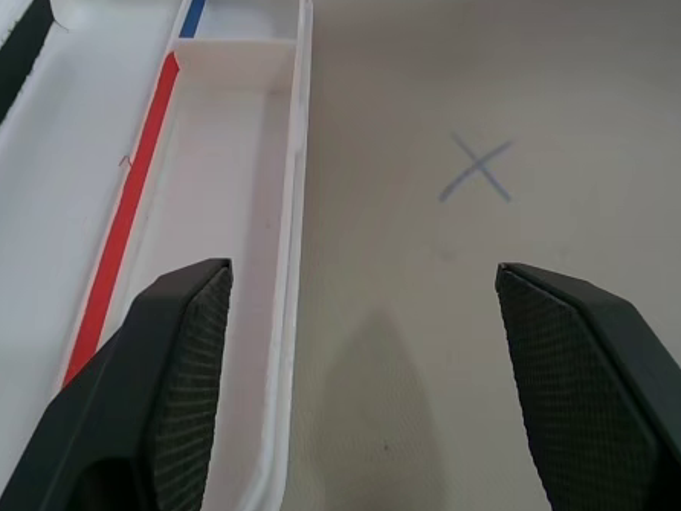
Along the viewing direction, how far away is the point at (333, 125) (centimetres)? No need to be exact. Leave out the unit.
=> 18
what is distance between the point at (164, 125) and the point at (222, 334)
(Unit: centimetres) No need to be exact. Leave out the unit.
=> 8
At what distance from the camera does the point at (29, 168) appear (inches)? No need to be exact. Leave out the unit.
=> 6
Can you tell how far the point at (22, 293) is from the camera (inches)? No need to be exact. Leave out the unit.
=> 5
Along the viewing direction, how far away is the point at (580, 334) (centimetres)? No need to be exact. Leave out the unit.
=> 8
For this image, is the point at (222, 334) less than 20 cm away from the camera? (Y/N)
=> Y.
